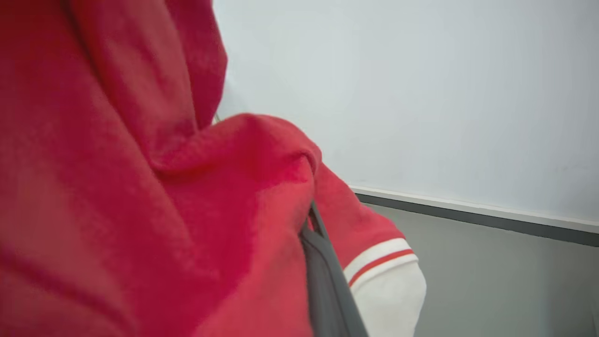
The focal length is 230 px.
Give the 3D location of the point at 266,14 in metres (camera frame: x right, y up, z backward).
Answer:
(-0.095, 0.506, -0.665)

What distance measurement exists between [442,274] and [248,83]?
88.8 cm

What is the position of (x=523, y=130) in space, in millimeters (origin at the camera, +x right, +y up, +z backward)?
(478, 119, -468)

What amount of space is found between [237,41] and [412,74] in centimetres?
59.7

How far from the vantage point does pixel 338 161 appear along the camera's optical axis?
844mm

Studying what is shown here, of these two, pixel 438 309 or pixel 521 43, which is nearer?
pixel 521 43

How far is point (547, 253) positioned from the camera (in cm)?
50.1

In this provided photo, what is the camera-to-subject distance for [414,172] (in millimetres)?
688

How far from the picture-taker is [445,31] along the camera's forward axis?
0.45 meters

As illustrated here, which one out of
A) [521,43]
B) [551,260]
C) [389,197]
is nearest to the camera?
[521,43]

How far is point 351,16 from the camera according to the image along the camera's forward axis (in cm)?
53.8

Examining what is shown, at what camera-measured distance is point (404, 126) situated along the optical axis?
62.0 centimetres

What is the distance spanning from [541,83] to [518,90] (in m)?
0.04

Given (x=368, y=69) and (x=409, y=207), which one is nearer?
(x=368, y=69)

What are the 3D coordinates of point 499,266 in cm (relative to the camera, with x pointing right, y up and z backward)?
(47.0, -18.8, -52.1)

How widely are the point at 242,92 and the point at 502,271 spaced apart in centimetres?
100.6

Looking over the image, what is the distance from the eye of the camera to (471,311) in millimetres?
469

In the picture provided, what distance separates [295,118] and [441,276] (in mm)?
658

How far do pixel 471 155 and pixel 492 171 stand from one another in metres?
0.07

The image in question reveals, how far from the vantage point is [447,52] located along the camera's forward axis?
47.1 cm

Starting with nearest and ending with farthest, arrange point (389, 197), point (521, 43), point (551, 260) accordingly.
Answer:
1. point (521, 43)
2. point (551, 260)
3. point (389, 197)

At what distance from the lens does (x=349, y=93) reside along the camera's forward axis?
66.0 centimetres

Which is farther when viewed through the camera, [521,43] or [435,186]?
[435,186]
